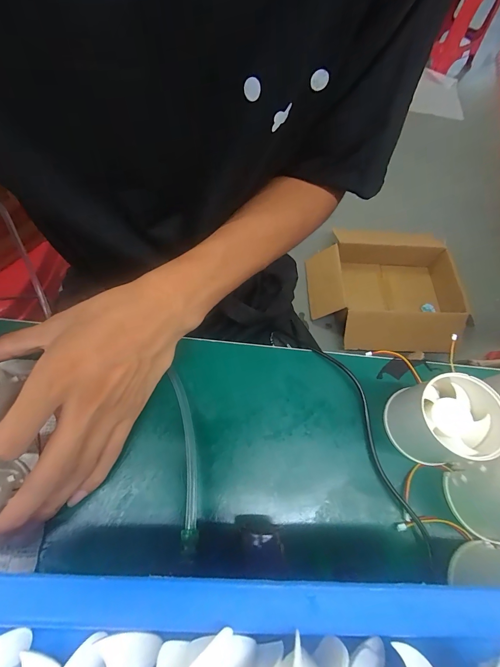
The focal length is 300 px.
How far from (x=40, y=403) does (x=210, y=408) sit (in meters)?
0.110

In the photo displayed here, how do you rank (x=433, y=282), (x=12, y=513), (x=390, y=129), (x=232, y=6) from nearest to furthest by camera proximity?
(x=12, y=513) → (x=232, y=6) → (x=390, y=129) → (x=433, y=282)

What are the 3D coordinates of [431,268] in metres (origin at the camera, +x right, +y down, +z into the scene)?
(0.723, -0.258, 1.228)

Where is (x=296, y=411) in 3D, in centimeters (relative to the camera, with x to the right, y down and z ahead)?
(3.5, 6.0, 23.4)

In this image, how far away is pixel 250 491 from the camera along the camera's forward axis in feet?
0.684

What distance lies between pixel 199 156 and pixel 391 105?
0.510 feet

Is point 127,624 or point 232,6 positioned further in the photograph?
point 232,6

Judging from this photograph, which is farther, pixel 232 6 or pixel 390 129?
pixel 390 129

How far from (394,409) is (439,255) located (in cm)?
120.2

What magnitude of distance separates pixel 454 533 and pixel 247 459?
0.144m

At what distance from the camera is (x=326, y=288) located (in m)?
1.063

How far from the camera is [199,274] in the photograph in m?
0.234

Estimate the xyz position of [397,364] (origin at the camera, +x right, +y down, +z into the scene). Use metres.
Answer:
(0.122, 0.026, 0.257)

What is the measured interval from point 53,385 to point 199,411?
0.325ft

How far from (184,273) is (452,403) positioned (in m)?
0.208

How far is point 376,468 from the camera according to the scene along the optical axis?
223mm

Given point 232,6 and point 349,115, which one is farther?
point 349,115

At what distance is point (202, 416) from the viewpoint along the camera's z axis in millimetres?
226

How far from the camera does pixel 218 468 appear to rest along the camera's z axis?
212 millimetres

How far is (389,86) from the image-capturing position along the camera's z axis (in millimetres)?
221

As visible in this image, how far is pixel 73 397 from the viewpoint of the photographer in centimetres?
17.3

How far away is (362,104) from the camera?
22.7 centimetres

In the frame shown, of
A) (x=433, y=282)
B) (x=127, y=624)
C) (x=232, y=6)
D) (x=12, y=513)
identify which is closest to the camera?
(x=127, y=624)
